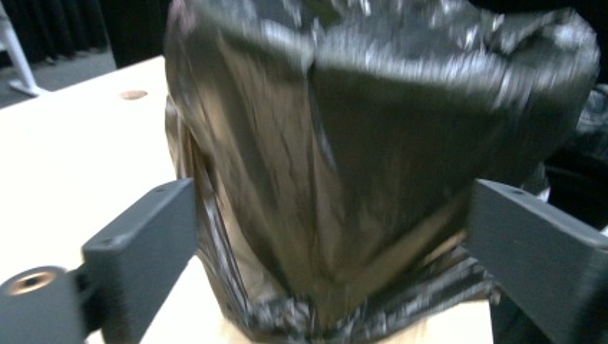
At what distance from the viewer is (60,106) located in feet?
1.394

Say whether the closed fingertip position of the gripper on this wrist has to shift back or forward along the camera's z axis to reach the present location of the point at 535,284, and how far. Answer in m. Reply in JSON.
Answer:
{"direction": "back", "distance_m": 0.043}

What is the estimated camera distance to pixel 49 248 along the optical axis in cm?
25.2

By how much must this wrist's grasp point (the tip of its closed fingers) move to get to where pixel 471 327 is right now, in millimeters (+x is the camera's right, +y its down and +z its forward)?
(122, 115, 130)

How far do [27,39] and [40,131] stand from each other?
2208 mm

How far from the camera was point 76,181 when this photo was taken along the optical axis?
31.6cm

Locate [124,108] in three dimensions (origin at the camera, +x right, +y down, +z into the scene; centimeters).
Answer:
(-25.8, -9.2, 44.4)

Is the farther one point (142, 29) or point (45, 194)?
point (142, 29)

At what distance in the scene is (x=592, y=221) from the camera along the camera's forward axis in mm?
471

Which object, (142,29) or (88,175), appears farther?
(142,29)

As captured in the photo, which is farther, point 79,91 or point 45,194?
point 79,91

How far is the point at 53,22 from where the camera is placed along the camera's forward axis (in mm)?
1988

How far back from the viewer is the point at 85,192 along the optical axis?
306 millimetres

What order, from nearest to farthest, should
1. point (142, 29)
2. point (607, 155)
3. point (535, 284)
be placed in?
1. point (535, 284)
2. point (607, 155)
3. point (142, 29)

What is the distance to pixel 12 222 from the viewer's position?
26.8 cm

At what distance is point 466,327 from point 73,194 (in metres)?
0.372

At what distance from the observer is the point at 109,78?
515 mm

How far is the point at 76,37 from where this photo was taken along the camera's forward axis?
7.026ft

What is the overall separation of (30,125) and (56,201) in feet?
0.532

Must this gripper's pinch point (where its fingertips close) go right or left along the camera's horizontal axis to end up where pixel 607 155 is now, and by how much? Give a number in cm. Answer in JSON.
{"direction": "right", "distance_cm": 41.8}

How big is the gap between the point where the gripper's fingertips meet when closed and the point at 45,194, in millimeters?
318

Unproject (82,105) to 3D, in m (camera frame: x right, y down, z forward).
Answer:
(-0.312, -0.094, 0.434)

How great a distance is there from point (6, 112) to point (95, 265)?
492 millimetres

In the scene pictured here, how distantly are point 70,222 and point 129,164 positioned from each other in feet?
0.301

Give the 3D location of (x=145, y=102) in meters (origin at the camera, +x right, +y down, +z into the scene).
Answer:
(-0.238, -0.105, 0.464)

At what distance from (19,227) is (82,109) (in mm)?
217

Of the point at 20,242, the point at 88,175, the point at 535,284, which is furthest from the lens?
the point at 88,175
